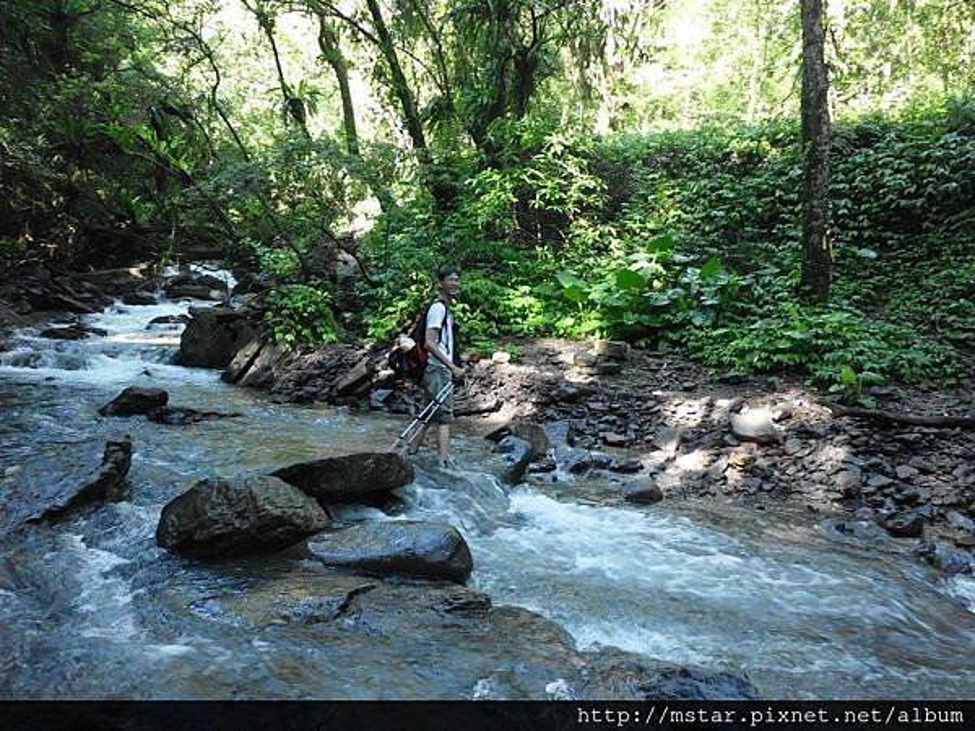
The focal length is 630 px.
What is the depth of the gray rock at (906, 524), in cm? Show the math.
Edge pixels: (882, 525), (924, 525)
Real span ≈ 40.2 cm
Span in pixels = 924 - 882 = 42 px
Depth = focal length · real span / span in pixels = 630 · 40.2 / 42 = 603.0 cm
